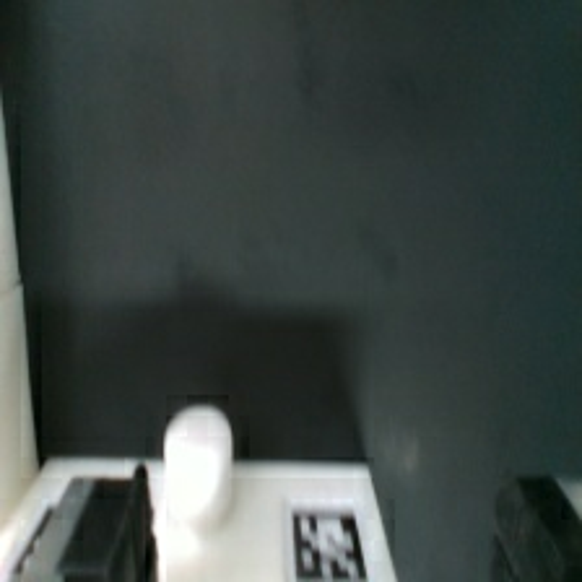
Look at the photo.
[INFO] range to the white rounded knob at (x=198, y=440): 11.6 cm
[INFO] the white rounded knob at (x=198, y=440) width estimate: 1.8 cm
